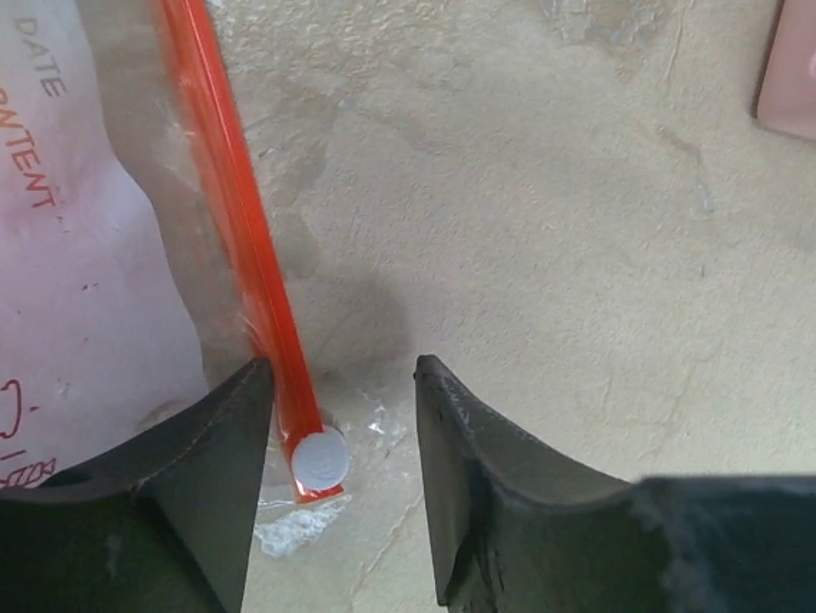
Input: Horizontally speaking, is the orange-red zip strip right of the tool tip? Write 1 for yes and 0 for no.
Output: 0
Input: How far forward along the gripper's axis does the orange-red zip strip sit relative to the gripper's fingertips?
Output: About 29 mm.
